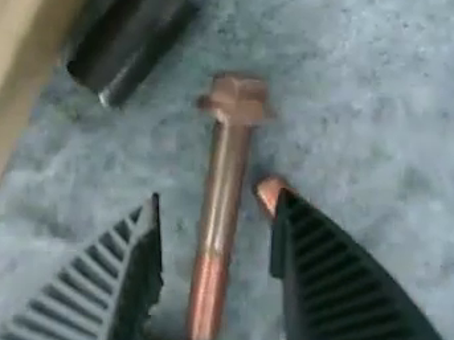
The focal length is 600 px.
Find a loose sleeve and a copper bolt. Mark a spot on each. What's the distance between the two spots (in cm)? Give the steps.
Loose sleeve: pixel (131, 35), depth ≈ 15.1 cm
Copper bolt: pixel (223, 212), depth ≈ 16.2 cm
Gap across the image ≈ 5.1 cm
Depth gap = 16.2 - 15.1 = 1.1 cm
Distance = sqrt(gap across the image^2 + depth gap^2) = sqrt(5.1^2 + 1.1^2) = 5.2 cm
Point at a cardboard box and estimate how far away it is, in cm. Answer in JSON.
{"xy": [0, 114], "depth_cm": 14.1}
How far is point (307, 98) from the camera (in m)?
0.167
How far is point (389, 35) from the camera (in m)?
0.162
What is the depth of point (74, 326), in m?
0.093
